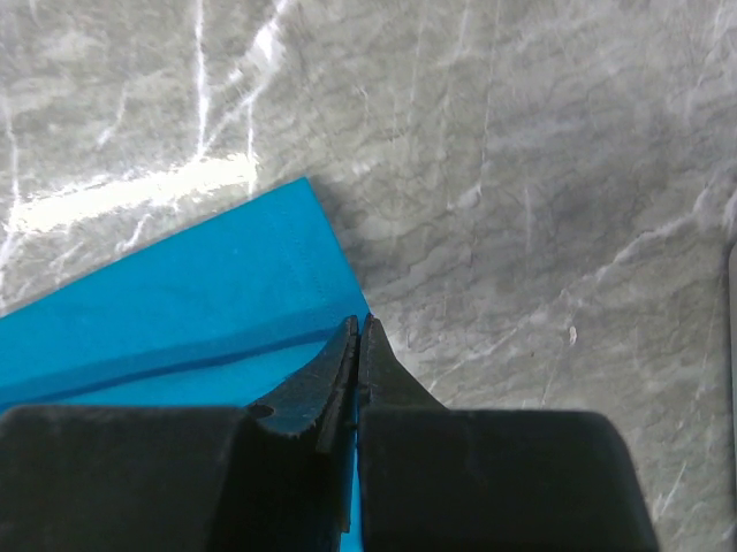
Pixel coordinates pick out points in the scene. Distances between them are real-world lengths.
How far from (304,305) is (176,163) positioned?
8.1 cm

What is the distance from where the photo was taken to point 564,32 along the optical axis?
185 mm

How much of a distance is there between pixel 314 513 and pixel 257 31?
179mm

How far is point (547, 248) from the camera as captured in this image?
206 millimetres

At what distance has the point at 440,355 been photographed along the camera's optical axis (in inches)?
8.45

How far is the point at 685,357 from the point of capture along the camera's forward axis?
0.727 feet

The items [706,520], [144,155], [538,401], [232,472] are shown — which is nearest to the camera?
[232,472]

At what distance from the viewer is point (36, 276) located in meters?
0.20

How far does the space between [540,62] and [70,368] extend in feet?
0.81

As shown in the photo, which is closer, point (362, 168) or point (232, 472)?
point (232, 472)

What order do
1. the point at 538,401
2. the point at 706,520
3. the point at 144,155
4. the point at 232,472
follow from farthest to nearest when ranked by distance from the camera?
1. the point at 706,520
2. the point at 538,401
3. the point at 144,155
4. the point at 232,472

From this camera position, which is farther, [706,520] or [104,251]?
[706,520]

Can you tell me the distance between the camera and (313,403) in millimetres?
80

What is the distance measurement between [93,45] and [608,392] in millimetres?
277

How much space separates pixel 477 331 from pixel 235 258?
115mm

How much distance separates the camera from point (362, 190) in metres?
0.20

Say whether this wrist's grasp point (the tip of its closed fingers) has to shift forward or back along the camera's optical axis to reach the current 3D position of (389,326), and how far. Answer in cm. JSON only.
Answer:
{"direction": "forward", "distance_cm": 6.1}

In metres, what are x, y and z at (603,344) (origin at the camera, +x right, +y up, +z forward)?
(0.109, -0.034, 0.218)

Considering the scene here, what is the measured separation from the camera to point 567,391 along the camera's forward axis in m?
0.22

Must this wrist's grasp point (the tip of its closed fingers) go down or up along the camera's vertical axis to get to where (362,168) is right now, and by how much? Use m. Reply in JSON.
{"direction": "up", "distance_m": 0.063}

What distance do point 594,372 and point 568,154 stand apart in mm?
106

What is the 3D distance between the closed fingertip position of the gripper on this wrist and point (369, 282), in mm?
58

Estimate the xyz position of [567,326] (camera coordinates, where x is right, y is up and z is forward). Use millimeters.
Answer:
(90, -25, 215)

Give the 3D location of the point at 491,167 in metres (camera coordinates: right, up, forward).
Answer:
(0.049, 0.046, 0.196)

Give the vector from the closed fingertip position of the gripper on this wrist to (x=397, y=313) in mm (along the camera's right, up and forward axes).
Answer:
(15, 0, 60)

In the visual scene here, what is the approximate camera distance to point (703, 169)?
0.20 metres
